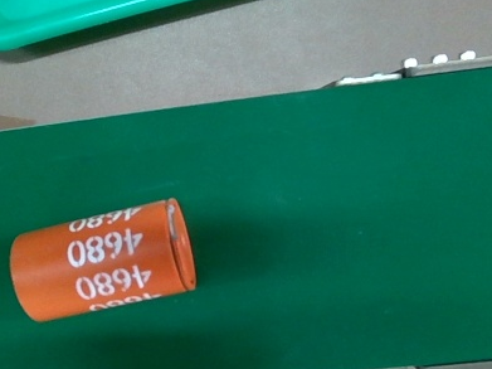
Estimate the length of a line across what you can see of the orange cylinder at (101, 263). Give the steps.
Physical size ≈ 3.7 cm
Opposite edges: (91, 217), (111, 307)
Apparent size = √((111 - 91)² + (307 - 217)²) = 92 px
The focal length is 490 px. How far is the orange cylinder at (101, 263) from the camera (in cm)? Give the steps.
Depth = focal length · physical size / apparent size = 490 · 3.7 / 92 = 19.7 cm
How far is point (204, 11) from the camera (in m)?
0.30
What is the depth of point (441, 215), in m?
0.24
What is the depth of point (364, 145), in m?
0.24
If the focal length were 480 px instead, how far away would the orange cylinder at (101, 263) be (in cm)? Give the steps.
Depth = focal length · physical size / apparent size = 480 · 3.7 / 92 = 19.3 cm
